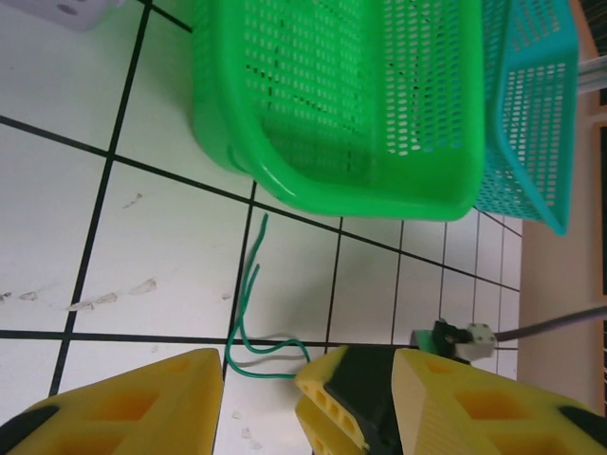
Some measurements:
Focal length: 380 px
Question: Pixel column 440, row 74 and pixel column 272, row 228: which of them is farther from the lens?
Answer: Pixel column 440, row 74 is deeper.

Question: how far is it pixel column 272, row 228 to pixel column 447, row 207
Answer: I get 13.2 cm.

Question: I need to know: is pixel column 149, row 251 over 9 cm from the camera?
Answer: yes

